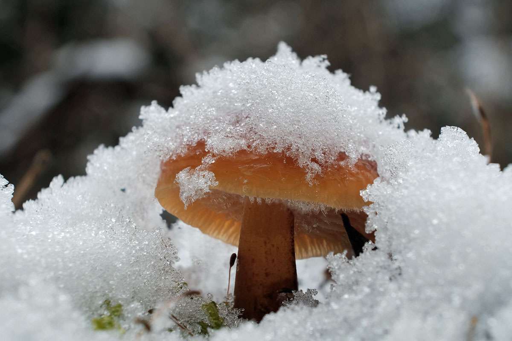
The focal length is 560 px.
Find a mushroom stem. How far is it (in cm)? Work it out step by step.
Position in the image: (264, 259)
Endpoints: (258, 320), (270, 204)
Size in the image = √((270 - 258)² + (320 - 204)²) = 117 px
Physical size ≈ 2.4 cm
Depth = focal length · physical size / size in the image = 560 · 2.4 / 117 = 11.5 cm
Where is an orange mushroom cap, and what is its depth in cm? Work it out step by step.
Position in the image: (271, 186)
Endpoints: (158, 184), (363, 204)
Size in the image = √((363 - 158)² + (204 - 184)²) = 206 px
Physical size ≈ 3.7 cm
Depth = focal length · physical size / size in the image = 560 · 3.7 / 206 = 10.1 cm
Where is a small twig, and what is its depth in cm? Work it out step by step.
Position in the image: (482, 122)
Endpoints: (470, 89), (490, 161)
Size in the image = √((490 - 470)² + (161 - 89)²) = 75 px
Physical size ≈ 1.5 cm
Depth = focal length · physical size / size in the image = 560 · 1.5 / 75 = 11.2 cm
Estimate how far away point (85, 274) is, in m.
0.088
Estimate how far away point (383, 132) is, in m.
0.107
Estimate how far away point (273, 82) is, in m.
0.105
